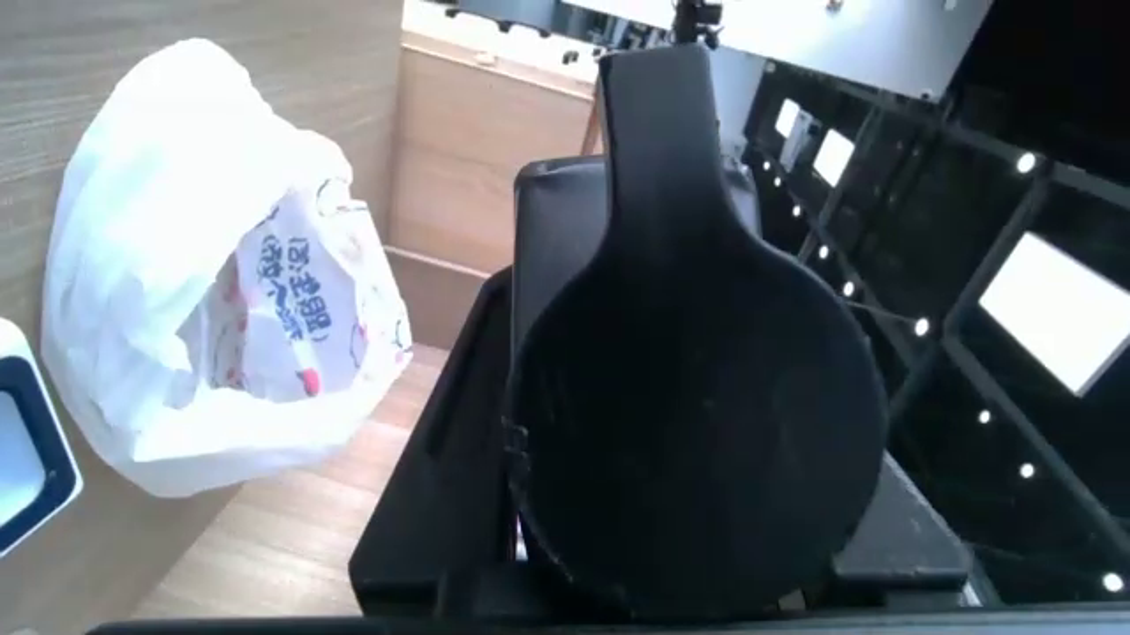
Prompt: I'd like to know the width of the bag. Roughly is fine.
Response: Somewhere near 26 centimeters.

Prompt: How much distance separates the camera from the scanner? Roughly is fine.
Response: It's 27 centimeters away.

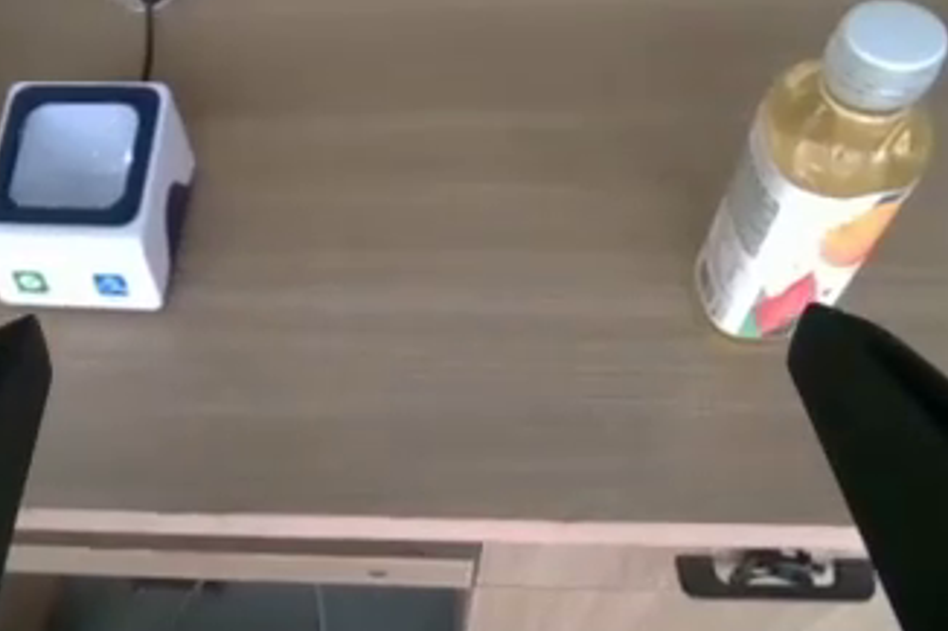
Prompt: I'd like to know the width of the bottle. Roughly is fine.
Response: Somewhere near 7 centimeters.

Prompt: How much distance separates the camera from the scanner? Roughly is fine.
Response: It's 50 centimeters away.

